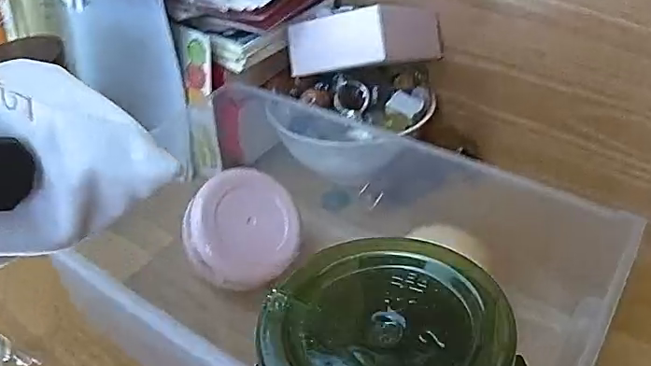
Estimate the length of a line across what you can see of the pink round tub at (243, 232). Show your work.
True size ≈ 6.3 cm
Opposite edges: (199, 273), (284, 188)
Size in pixels = √((284 - 199)² + (273 - 188)²) = 120 px
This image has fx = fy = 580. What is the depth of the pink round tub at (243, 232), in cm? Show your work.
Distance from the camera = focal length · true size / size in pixels = 580 · 6.3 / 120 = 30.4 cm
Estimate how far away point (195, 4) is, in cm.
31.1
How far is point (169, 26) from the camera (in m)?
0.329
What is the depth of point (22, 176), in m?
0.122
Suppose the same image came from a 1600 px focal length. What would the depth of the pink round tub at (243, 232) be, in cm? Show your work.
Distance from the camera = focal length · true size / size in pixels = 1600 · 6.3 / 120 = 84.0 cm
